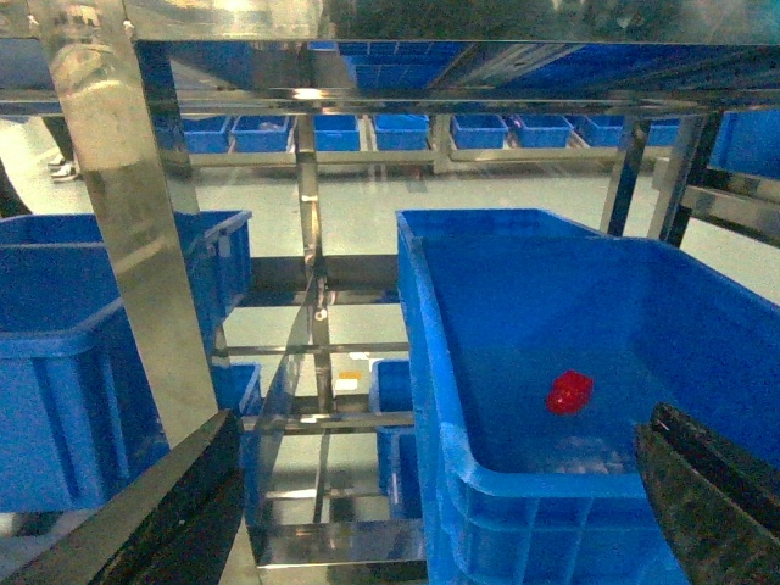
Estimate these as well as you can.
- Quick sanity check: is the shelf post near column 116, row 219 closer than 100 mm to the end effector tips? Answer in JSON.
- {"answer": false}
